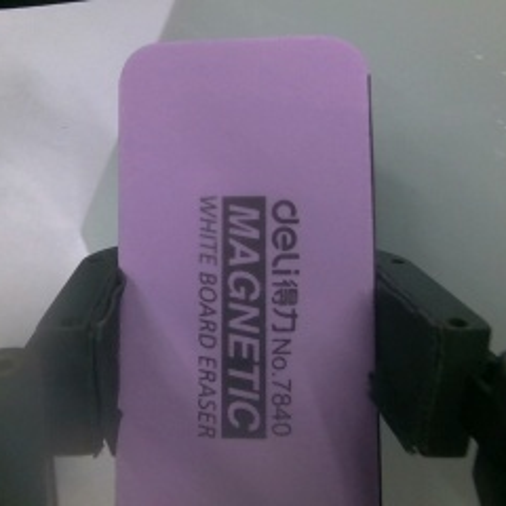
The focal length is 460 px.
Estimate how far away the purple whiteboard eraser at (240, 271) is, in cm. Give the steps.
Physical size ~ 4.3 cm
Endpoints: (123, 271), (372, 271)
Apparent size = 372 - 123 = 249 px
Distance from the camera = focal length * physical size / apparent size = 460 * 4.3 / 249 = 7.9 cm
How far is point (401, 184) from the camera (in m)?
0.128
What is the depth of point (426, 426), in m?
0.069
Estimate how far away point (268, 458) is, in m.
0.076
